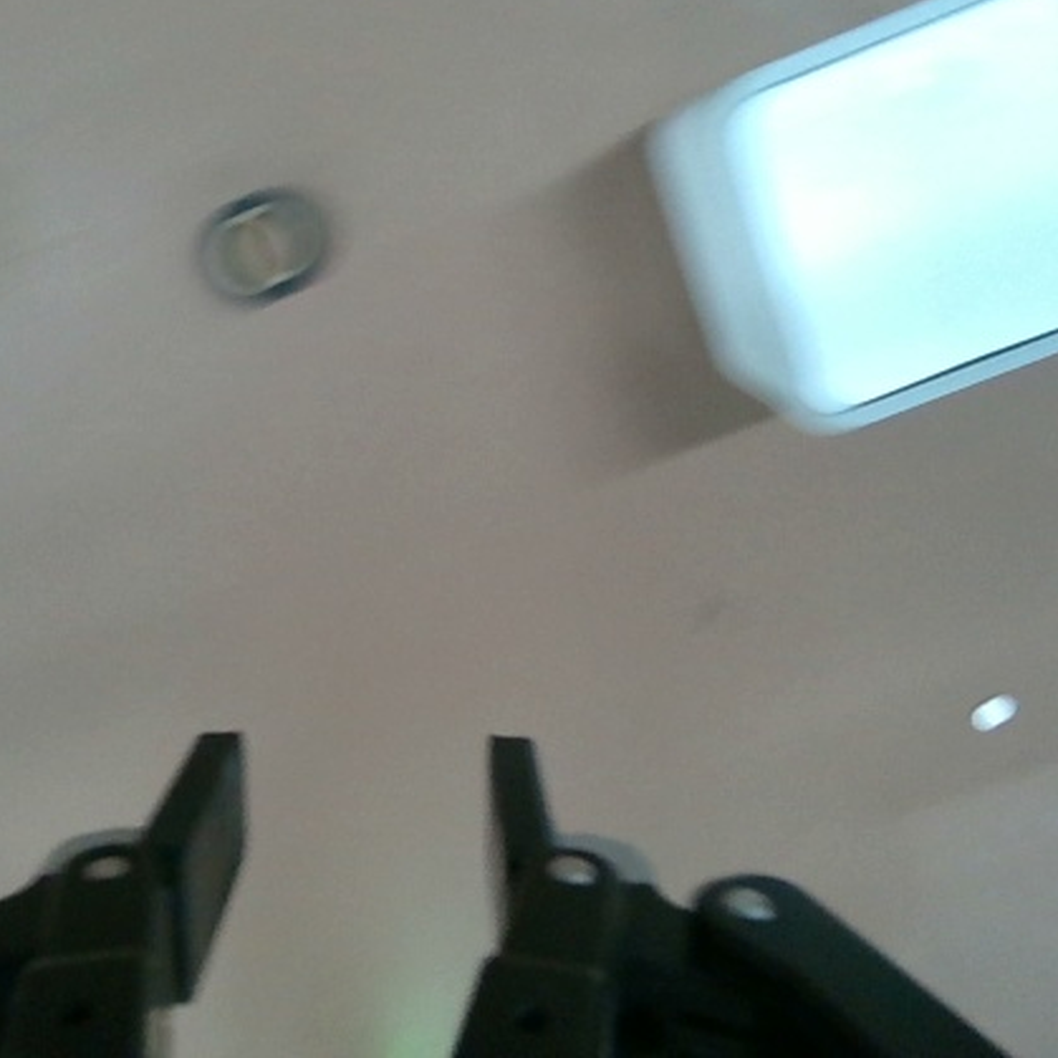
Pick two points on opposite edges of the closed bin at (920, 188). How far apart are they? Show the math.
True size ≈ 15.0 cm
Opposite edges: (859, 28), (992, 377)
Apparent size = √((992 - 859)² + (377 - 28)²) = 373 px
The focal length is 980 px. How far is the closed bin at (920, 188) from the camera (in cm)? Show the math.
Depth = focal length · true size / apparent size = 980 · 15.0 / 373 = 39.4 cm
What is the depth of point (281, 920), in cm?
59.7
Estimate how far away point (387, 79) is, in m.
0.47
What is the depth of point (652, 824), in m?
0.58
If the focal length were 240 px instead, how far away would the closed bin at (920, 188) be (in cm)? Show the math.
Depth = focal length · true size / apparent size = 240 · 15.0 / 373 = 9.7 cm
